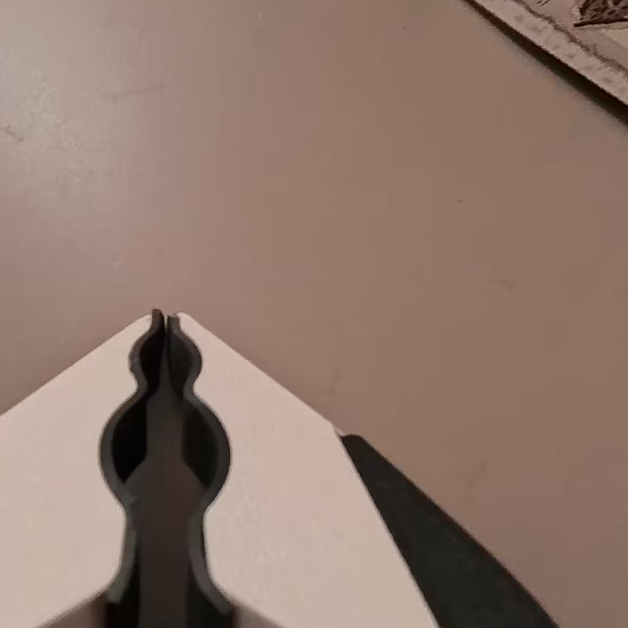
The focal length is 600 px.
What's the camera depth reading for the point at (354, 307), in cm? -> 16.1 cm
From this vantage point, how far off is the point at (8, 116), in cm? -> 16.7 cm
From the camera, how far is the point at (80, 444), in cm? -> 8.5 cm
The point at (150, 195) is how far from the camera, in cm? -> 16.4 cm
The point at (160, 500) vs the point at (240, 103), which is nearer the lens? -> The point at (160, 500)
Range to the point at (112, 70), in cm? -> 17.7 cm
